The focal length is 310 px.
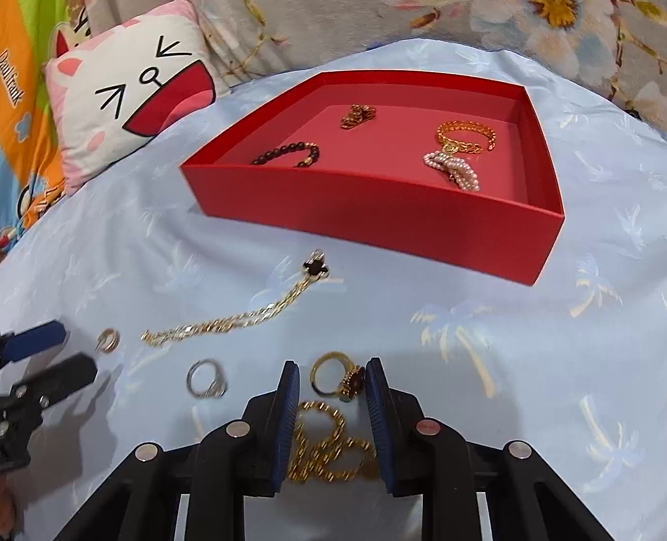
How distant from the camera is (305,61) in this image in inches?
18.09

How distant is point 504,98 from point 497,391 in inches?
11.82

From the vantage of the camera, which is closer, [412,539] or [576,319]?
[412,539]

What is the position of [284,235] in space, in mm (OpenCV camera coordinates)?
(-31, -23, 195)

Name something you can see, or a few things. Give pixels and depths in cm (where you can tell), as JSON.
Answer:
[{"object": "cat-face pillow", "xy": [133, 97], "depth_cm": 38.6}, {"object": "striped cloth", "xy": [0, 87]}]

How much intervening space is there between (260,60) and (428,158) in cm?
46.4

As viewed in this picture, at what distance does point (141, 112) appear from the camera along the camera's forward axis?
40.6 cm

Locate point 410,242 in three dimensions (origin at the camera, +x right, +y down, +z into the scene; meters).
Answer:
(0.041, -0.015, 0.160)

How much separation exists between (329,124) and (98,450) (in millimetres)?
348

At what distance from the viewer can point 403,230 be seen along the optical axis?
0.16m

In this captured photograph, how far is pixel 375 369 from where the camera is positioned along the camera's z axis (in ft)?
0.36

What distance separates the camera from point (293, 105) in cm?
29.6

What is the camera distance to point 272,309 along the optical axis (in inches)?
6.13

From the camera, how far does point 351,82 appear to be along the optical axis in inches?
12.62

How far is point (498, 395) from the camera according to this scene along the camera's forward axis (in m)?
0.11

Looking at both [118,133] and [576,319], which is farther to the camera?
[118,133]

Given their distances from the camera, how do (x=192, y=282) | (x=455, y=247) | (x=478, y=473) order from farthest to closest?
1. (x=192, y=282)
2. (x=455, y=247)
3. (x=478, y=473)

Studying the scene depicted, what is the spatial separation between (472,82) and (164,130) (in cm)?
49.1
